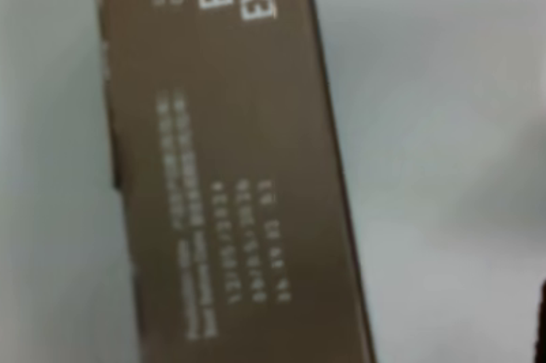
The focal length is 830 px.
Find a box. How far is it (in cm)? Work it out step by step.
Location: (234, 177)
Endpoints: (111, 170), (336, 138)
Size in pixels = sqrt((336 - 111)^2 + (170 - 138)^2) = 227 px
Actual size ≈ 3.3 cm
Distance from the camera = focal length * actual size / size in pixels = 830 * 3.3 / 227 = 12.1 cm
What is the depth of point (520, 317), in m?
0.168
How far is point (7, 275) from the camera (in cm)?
18.8
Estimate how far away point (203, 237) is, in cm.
11.7
